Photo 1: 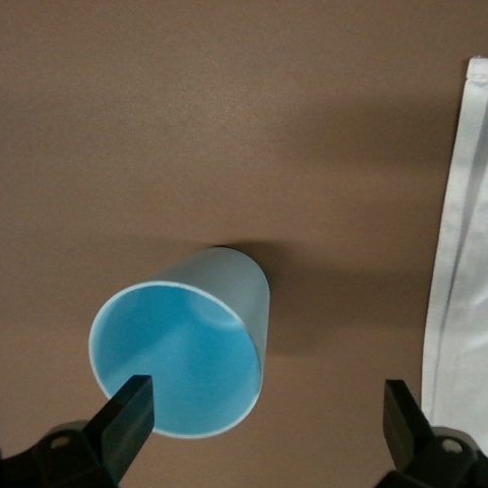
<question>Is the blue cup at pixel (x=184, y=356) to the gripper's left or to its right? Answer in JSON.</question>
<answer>{"value": "left"}</answer>
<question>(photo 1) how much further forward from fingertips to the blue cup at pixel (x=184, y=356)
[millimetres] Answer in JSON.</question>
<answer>{"value_mm": 58}</answer>
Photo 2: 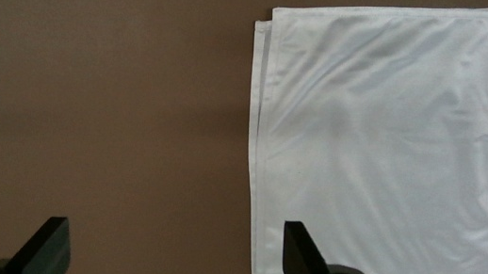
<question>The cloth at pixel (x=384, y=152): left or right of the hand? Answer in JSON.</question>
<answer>{"value": "right"}</answer>
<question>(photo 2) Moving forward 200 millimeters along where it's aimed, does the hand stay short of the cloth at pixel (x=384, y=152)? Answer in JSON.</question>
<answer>{"value": true}</answer>
